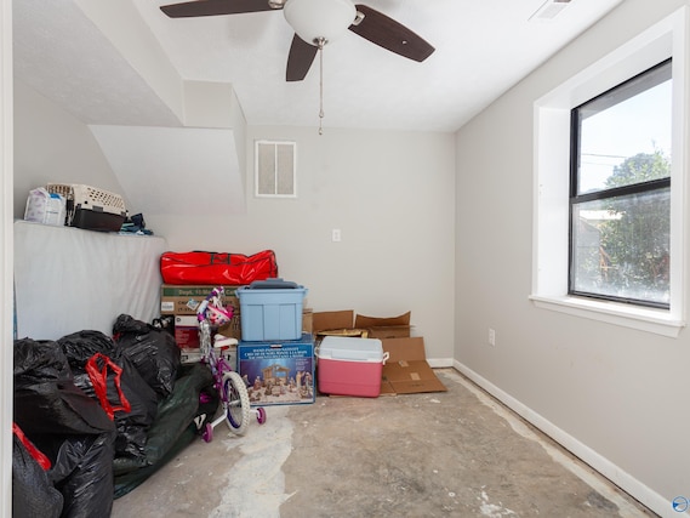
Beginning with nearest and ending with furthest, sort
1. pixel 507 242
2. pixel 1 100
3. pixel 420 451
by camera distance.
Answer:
1. pixel 1 100
2. pixel 420 451
3. pixel 507 242

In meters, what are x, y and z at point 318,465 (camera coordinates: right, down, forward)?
(-0.14, 1.05, 1.70)

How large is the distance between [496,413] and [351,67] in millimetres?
2460

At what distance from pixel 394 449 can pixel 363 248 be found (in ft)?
5.76

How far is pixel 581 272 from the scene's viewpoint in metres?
2.05

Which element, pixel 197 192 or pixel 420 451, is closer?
pixel 420 451

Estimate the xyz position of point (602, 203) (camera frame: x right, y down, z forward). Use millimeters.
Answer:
(1443, -313, 1878)

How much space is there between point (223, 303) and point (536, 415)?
2.34m

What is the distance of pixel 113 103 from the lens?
6.65 ft

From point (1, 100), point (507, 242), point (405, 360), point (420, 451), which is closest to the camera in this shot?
point (1, 100)

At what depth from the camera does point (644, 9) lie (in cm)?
145

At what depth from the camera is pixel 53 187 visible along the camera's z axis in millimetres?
1879

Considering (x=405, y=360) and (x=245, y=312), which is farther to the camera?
(x=405, y=360)

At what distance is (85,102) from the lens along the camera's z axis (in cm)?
201

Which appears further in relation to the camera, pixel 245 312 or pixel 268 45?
pixel 245 312

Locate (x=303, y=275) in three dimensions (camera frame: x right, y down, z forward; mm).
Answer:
(-384, 158, 3109)

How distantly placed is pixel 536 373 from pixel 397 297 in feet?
4.42

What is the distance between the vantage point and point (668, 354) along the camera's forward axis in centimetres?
135

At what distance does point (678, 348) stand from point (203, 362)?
2543mm

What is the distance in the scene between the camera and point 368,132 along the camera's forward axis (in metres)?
3.13

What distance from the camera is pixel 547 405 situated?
6.56ft

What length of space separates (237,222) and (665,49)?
9.52 feet

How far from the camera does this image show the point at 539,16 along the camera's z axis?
164 centimetres
